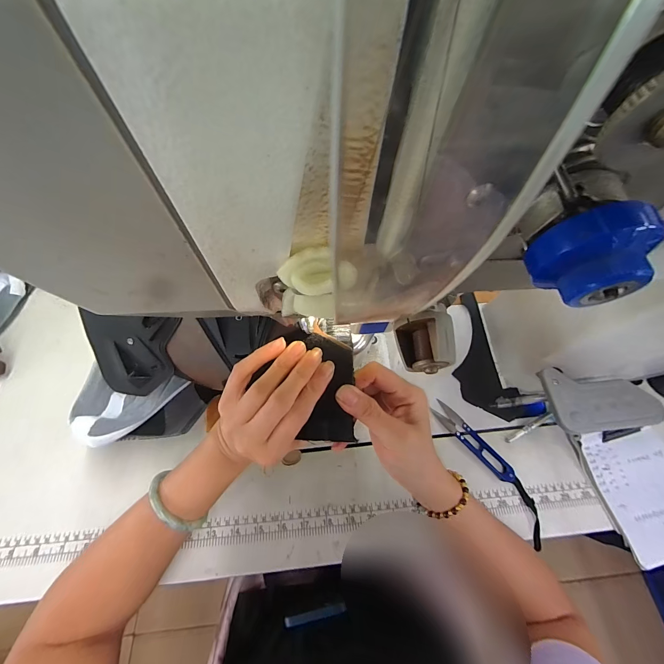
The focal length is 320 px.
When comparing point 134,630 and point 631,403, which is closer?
point 631,403

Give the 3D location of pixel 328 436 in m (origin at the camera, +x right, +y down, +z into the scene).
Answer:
(-0.003, 0.082, 0.247)

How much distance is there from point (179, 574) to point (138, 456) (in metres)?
0.138

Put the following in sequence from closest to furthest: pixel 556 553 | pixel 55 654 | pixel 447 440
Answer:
1. pixel 55 654
2. pixel 447 440
3. pixel 556 553

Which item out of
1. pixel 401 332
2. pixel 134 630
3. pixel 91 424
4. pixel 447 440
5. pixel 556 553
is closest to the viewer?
pixel 401 332

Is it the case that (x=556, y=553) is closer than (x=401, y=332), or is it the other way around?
(x=401, y=332)

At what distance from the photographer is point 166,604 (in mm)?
1013

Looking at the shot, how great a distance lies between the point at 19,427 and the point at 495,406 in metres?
0.627

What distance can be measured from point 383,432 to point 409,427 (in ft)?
0.068

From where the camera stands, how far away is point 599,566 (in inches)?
44.23

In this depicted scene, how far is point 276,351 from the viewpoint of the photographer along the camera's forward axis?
9.42 inches

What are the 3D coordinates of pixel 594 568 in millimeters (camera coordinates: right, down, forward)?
(940, 849, 1132)

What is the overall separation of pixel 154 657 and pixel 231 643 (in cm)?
79.2

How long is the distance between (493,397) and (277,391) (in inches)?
13.25

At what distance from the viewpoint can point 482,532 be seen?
288 mm

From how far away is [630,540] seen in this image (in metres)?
0.353

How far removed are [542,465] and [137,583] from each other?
0.455 m

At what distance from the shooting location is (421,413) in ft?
0.809

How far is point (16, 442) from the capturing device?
1.326 feet

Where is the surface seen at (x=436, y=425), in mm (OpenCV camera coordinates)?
(137, 122, 412)

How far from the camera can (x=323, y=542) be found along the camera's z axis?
349 millimetres

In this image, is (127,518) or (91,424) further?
(91,424)

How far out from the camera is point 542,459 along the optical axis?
1.324 ft
